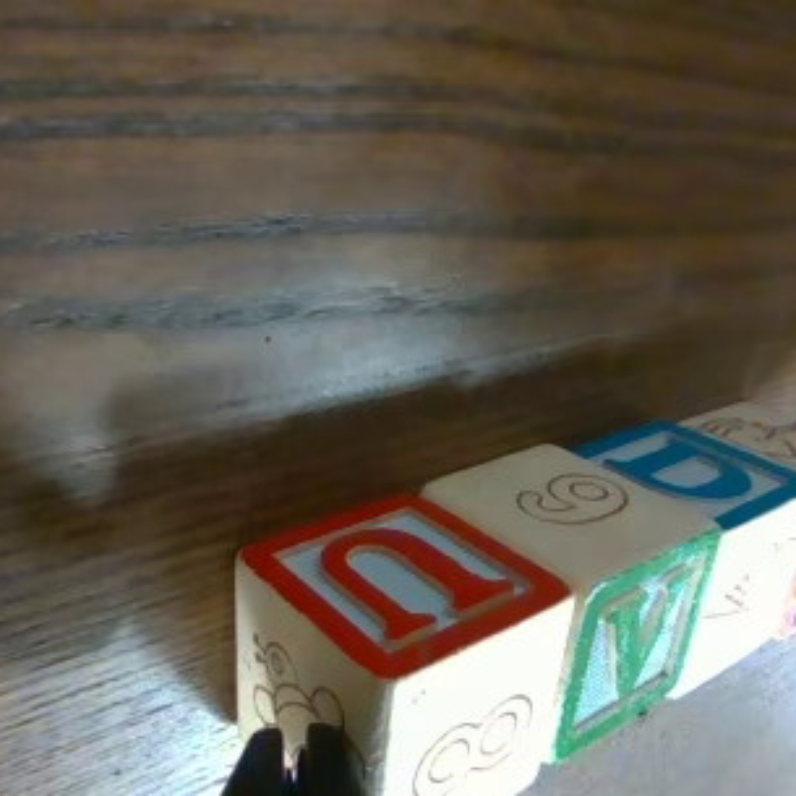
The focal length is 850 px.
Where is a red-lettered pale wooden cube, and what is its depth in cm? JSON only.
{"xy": [400, 622], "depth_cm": 9.4}
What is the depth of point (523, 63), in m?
0.103
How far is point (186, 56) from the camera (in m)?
0.079
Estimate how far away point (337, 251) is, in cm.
9.8
